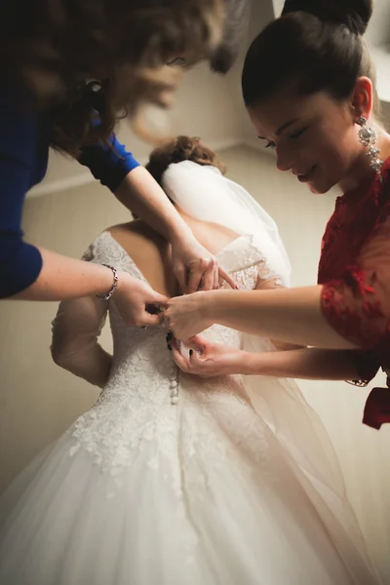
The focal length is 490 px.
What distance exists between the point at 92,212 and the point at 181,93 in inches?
23.2

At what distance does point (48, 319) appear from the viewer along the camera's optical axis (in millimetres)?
1712

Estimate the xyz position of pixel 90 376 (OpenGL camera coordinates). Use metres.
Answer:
(-0.26, -0.21, -1.19)

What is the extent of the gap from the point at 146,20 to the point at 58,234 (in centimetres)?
146

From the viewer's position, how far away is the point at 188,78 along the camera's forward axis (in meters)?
1.65

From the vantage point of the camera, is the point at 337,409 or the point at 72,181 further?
the point at 72,181

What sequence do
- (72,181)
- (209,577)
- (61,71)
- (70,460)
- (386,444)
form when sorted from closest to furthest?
(61,71) < (209,577) < (70,460) < (386,444) < (72,181)

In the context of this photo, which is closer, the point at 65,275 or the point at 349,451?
the point at 65,275

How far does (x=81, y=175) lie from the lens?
2.01 meters

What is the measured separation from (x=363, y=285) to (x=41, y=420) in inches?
51.0

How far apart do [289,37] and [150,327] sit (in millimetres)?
551

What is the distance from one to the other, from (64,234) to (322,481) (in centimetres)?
136

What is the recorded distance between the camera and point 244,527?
2.27 feet

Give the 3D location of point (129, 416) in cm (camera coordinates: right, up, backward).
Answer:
(-11, -21, -83)

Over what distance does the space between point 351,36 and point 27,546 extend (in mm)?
885

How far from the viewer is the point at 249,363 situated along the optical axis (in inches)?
35.6

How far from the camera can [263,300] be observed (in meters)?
0.66

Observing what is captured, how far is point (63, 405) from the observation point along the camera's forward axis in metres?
1.61

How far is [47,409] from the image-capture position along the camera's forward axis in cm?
160

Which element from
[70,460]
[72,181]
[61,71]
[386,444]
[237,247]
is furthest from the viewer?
[72,181]

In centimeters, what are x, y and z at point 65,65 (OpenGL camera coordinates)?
(-14, 25, -53)

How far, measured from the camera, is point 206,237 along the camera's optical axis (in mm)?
1035

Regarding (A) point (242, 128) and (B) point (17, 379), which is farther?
(A) point (242, 128)
